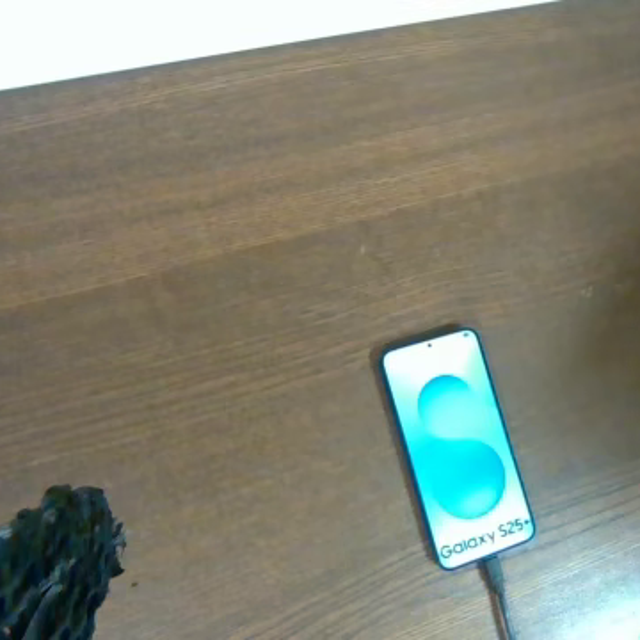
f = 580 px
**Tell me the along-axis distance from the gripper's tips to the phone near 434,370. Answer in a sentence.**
Projected onto the approach axis, the distance from the fingertips to the phone near 434,370 comes to 287 millimeters.

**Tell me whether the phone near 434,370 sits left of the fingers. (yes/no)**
no

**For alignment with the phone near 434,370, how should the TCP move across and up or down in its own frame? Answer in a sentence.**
In gripper coordinates, pointing the fingers straight at the phone near 434,370 calls for a shift of 27 millimeters right and 142 millimeters down.

